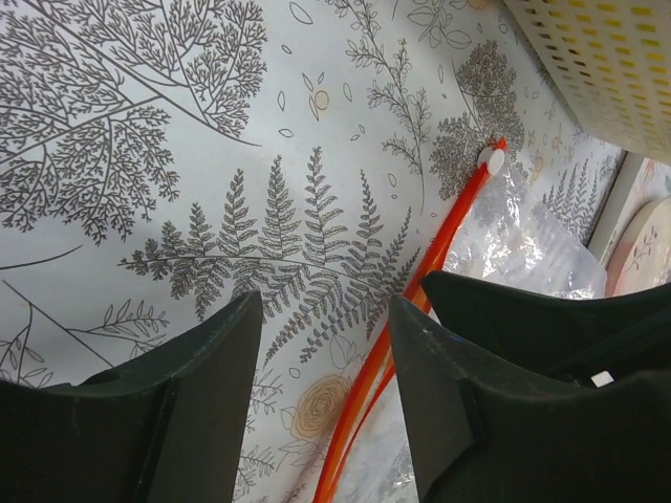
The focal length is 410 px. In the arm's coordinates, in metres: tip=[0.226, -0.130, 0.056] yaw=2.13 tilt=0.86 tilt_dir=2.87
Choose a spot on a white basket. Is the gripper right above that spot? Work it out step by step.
White basket: at (604, 49)
Going straight down, the gripper lands at: (264, 273)
Error right in the picture ≈ 0.156 m
Error up in the picture ≈ 0.095 m
Picture right, in the arm's axes = (cos(yaw), sin(yaw)) = (cos(2.13), sin(2.13)) = (-0.531, 0.848)
Picture up, in the arm's axes = (-sin(yaw), cos(yaw)) = (-0.848, -0.531)
Move = error right · picture right + error up · picture up = 0.156 · (-0.531, 0.848) + 0.095 · (-0.848, -0.531) = (-0.163, 0.082) m
Goal = tip + move = (0.226, -0.130) + (-0.163, 0.082) = (0.063, -0.048) m
Length of the move = √((-0.163)² + 0.082²) = 0.182 m
Lined up (within 0.02 m)? 0.182 ≥ 0.02, so no
